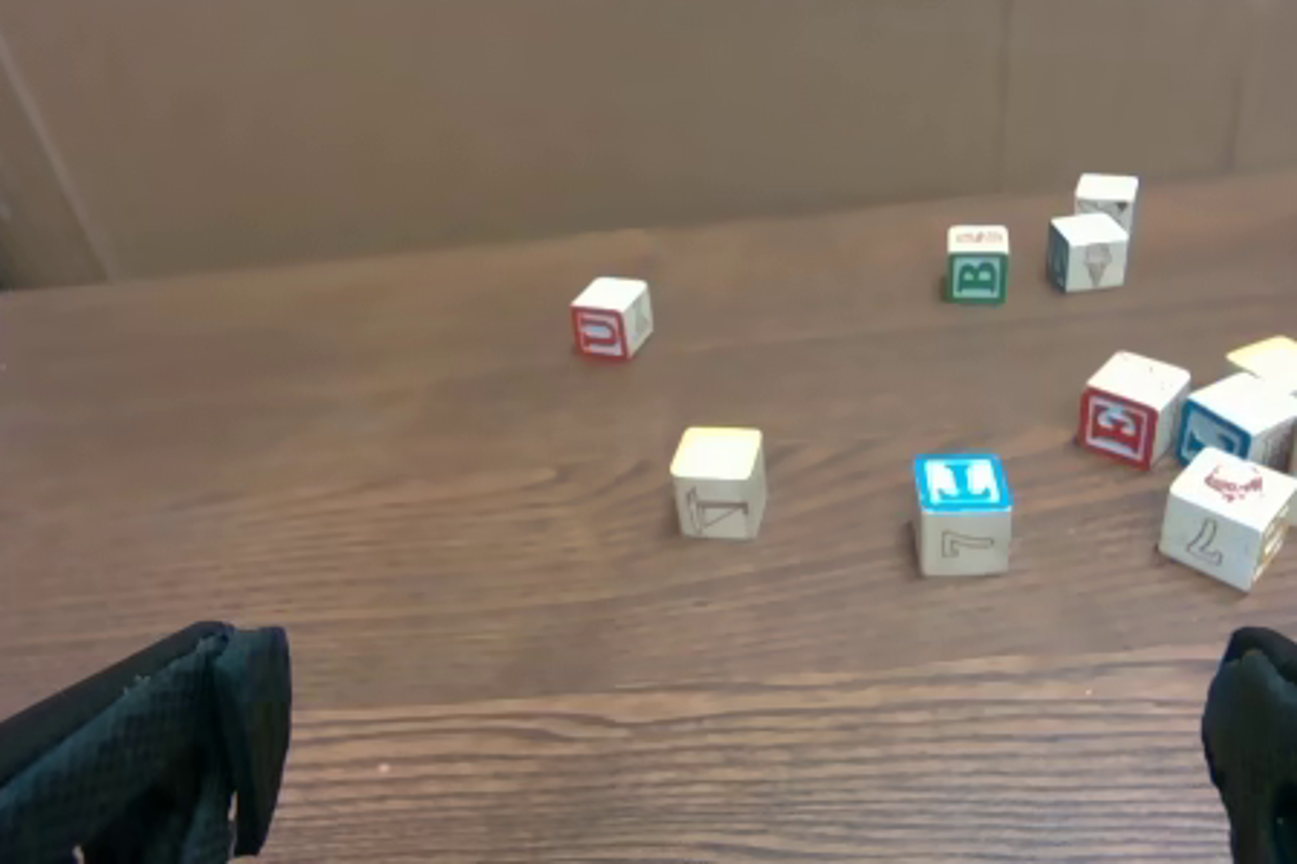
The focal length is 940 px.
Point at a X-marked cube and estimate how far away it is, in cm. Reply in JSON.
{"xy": [969, 504], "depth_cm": 31.2}
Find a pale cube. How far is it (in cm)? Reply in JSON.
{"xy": [717, 469], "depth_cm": 34.1}
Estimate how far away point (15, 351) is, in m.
0.56
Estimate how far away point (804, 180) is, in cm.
61.5
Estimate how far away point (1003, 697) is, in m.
0.28
